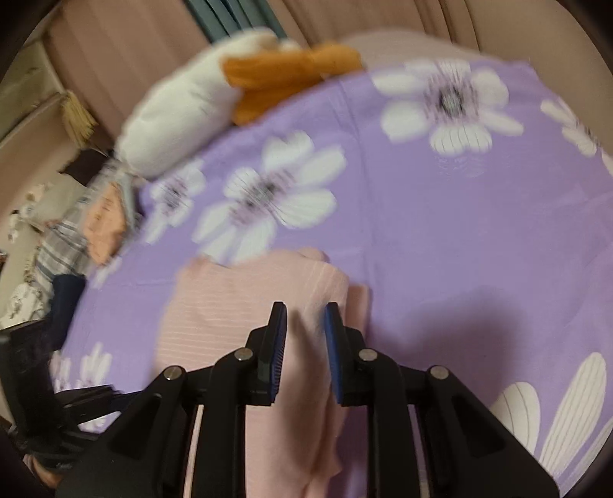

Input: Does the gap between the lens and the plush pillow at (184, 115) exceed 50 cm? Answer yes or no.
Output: no
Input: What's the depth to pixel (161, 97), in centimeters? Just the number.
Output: 33.4
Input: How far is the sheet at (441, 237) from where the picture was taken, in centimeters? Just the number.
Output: 17.2
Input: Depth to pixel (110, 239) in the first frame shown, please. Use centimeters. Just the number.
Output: 49.3
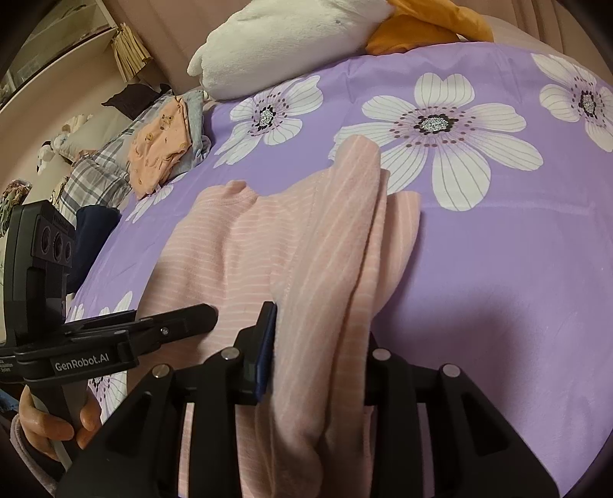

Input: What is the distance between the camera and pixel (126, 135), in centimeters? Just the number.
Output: 75.9
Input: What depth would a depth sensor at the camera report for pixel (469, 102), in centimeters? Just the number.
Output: 20.3
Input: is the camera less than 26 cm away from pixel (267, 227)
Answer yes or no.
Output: yes
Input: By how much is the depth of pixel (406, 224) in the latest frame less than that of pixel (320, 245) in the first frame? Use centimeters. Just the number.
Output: 10.1
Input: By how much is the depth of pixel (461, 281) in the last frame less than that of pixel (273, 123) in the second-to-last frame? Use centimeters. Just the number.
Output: 24.5
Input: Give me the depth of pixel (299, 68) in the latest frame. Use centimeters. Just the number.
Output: 32.3
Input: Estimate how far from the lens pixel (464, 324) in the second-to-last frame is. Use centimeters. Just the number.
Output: 12.5
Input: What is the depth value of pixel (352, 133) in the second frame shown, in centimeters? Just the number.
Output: 24.8
